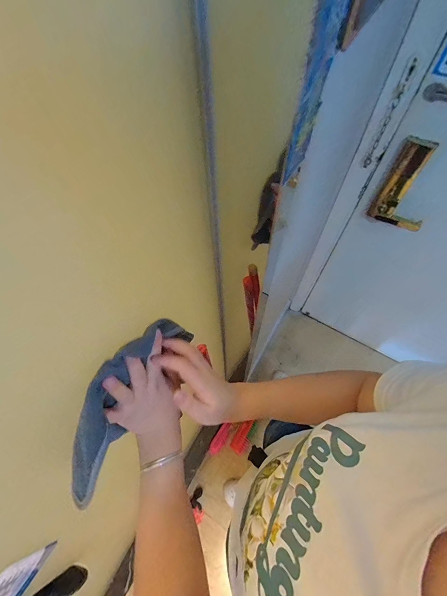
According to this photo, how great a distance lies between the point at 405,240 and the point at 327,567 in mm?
971

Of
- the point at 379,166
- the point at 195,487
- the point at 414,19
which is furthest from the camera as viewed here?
the point at 195,487

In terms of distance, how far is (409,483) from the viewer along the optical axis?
0.211 m

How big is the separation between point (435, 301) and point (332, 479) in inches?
46.00

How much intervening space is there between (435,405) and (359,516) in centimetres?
12.4

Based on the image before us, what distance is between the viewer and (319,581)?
19.0cm

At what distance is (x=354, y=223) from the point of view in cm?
100.8

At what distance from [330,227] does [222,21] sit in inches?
35.78

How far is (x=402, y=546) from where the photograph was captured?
0.183 m

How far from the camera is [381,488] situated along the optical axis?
0.217 metres

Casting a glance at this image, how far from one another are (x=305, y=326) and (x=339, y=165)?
94.5 centimetres

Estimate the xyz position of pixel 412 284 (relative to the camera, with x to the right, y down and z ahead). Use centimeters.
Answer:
(77.6, -5.5, 110.7)

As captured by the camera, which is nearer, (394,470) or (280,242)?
(394,470)

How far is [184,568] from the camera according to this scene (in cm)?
29.7

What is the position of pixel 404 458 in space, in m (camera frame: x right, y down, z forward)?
(0.151, 0.134, 0.226)

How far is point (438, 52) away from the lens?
1.994 feet

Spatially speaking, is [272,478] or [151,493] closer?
[272,478]

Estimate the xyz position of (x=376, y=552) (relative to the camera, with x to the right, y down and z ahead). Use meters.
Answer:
(0.104, 0.174, 0.185)

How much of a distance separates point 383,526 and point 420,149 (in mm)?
894

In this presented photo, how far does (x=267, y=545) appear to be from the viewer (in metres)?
0.230

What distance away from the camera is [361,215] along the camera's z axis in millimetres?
955

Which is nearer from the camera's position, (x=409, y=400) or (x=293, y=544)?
(x=293, y=544)

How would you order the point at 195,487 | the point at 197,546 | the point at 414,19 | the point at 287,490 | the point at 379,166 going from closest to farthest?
the point at 287,490, the point at 197,546, the point at 414,19, the point at 379,166, the point at 195,487
